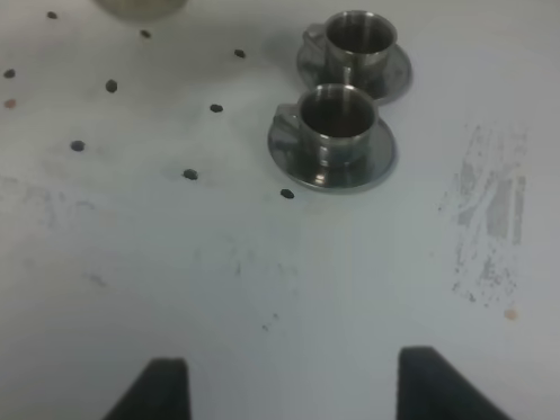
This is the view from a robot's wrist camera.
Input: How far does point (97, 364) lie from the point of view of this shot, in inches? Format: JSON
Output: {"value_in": 15.6}
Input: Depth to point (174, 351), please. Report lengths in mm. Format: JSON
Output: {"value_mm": 405}
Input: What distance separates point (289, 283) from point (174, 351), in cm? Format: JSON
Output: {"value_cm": 8.6}
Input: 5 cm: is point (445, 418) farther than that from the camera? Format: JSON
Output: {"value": true}
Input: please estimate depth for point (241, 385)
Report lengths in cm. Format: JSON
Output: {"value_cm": 39.3}
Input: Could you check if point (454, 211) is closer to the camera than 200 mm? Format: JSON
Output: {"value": false}
